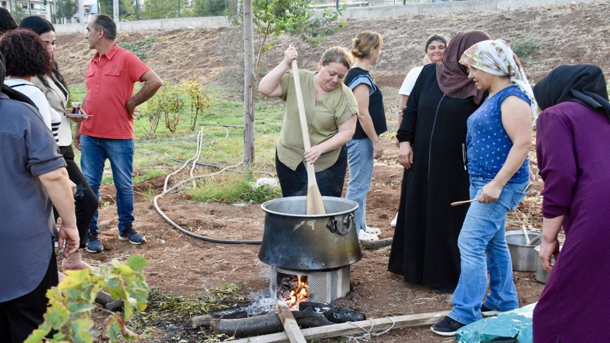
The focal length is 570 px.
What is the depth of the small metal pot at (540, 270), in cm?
468.4
